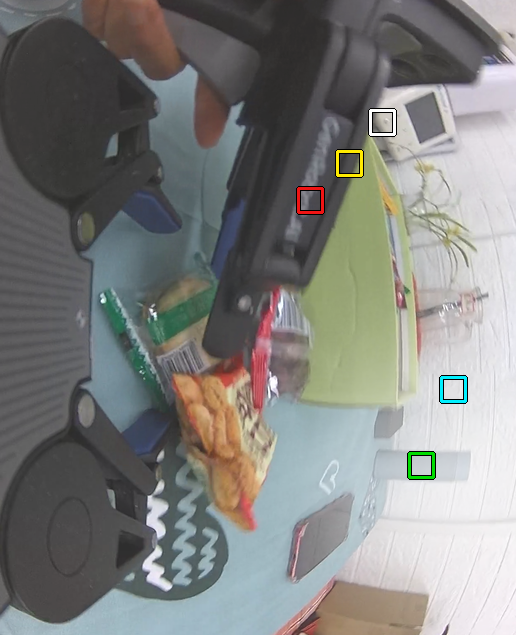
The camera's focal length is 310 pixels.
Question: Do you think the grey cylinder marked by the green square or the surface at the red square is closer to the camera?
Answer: The surface at the red square is closer to the camera.

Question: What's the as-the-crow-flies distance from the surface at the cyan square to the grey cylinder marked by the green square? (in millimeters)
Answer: Around 223 millimeters, point to point.

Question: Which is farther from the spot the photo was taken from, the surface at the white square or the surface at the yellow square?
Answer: Looks like the surface at the white square.

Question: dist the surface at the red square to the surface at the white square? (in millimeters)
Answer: Approximately 785 millimeters.

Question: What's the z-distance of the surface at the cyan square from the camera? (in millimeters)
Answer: That's 583 millimeters.

